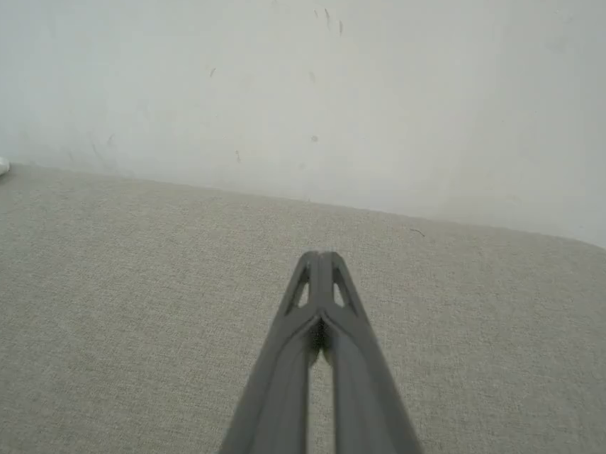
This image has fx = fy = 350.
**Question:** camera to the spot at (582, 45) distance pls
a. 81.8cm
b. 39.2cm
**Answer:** b

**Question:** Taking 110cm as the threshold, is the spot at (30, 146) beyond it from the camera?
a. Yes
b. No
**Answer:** b

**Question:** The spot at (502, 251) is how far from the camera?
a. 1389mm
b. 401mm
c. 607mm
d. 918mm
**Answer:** b

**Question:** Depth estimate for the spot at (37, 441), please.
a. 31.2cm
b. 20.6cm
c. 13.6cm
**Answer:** b

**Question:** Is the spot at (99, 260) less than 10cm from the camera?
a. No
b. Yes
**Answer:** a

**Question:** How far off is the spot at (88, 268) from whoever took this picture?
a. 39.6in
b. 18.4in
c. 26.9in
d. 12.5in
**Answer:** d

